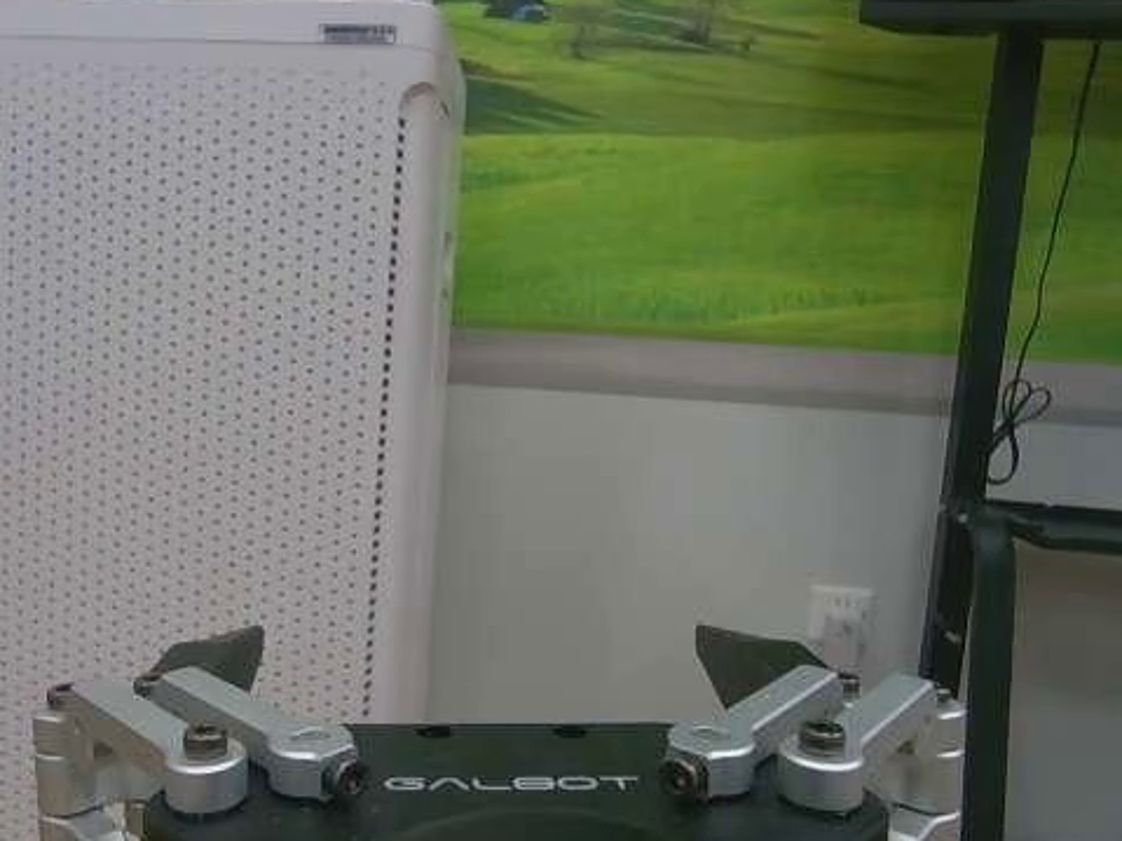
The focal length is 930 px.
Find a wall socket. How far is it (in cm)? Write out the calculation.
Pixel: (839, 624)
Edges: (810, 624), (870, 630)
Apparent size = √((870 − 810)² + (630 − 624)²) = 60 px
Real size ≈ 8.4 cm
Depth = focal length × real size ÷ apparent size = 930 × 8.4 ÷ 60 = 130.2 cm
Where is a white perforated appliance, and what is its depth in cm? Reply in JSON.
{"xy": [167, 209], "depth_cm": 86.3}
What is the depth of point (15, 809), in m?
0.95
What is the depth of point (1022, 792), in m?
1.32
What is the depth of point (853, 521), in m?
1.32
